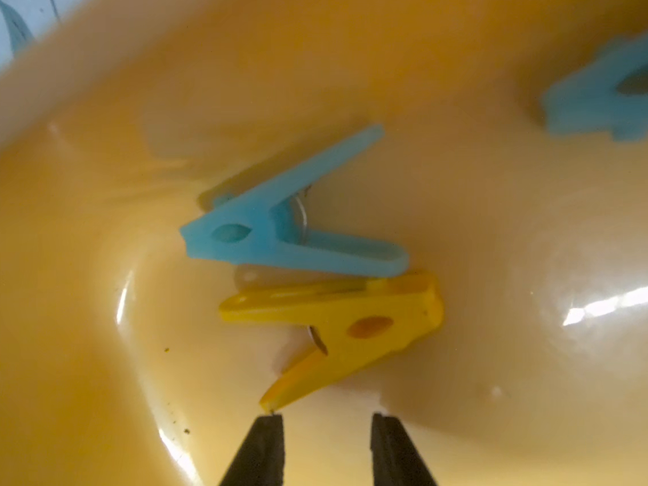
Input: How much should the hand move in the plane normal to the approach direction to point right at the blue clothespin at <286, 237>?
Output: Left: 0.4 inches / up: 1.7 inches
Input: How much should the hand move in the plane normal to the approach direction to point right at the yellow clothespin at <340, 331>?
Output: Right: 0.1 inches / up: 0.8 inches
Input: How far away along the pointing direction is the yellow clothespin at <340, 331> from the gripper fingertips?
Output: 0.5 inches
Input: What forward advance puts the fingertips level with the blue clothespin at <286, 237>?
Output: 0.7 inches
